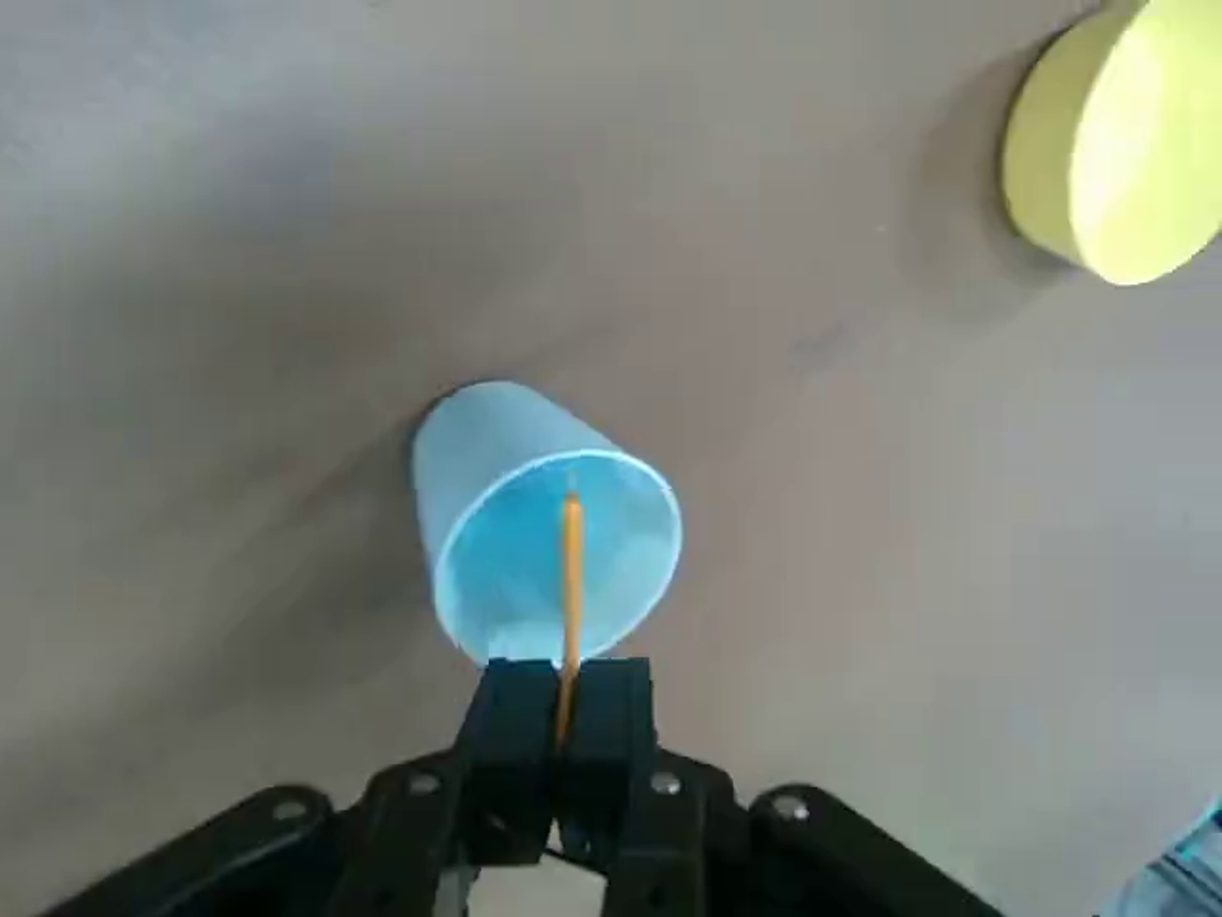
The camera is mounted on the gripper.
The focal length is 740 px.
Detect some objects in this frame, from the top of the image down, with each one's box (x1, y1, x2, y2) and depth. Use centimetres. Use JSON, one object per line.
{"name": "yellow cup", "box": [1002, 0, 1222, 285], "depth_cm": 34.7}
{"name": "light blue cup", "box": [412, 382, 682, 665], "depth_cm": 19.3}

